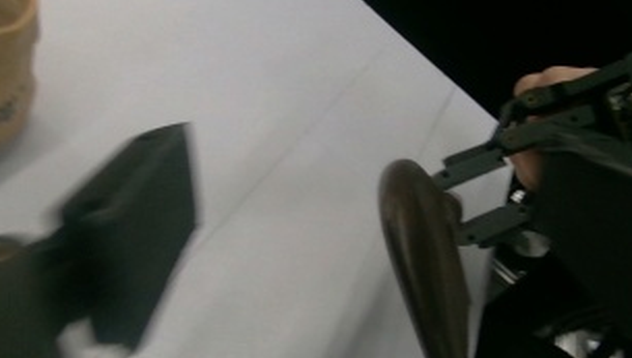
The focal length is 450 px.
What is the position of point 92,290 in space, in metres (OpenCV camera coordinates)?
(-0.037, 0.018, 0.075)

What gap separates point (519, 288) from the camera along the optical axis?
40.0cm

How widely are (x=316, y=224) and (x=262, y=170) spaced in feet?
0.172

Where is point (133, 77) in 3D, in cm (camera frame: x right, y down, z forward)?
(-11.8, -6.6, 29.9)

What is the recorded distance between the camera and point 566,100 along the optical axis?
205 millimetres

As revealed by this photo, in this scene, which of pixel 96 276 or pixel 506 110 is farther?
pixel 506 110

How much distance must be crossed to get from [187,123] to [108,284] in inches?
9.45

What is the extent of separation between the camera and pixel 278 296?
0.873 ft

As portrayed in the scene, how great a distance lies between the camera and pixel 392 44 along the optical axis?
510 millimetres

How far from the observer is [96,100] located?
276 millimetres

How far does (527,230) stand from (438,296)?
0.143 meters

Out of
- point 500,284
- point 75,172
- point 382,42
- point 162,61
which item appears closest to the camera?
point 75,172

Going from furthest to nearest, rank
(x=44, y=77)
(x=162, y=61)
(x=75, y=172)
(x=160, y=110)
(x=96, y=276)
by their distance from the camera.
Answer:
(x=162, y=61) → (x=160, y=110) → (x=44, y=77) → (x=75, y=172) → (x=96, y=276)

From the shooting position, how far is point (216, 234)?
268 mm

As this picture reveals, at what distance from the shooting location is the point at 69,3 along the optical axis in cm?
30.6

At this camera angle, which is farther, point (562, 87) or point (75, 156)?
point (75, 156)

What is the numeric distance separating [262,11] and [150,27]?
0.115 m

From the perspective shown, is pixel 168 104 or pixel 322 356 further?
pixel 168 104

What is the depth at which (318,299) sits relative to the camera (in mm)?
279

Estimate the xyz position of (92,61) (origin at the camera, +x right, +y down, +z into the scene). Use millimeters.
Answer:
(-140, -74, 290)

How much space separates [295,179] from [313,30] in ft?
0.609

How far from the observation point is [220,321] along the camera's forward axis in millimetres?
241
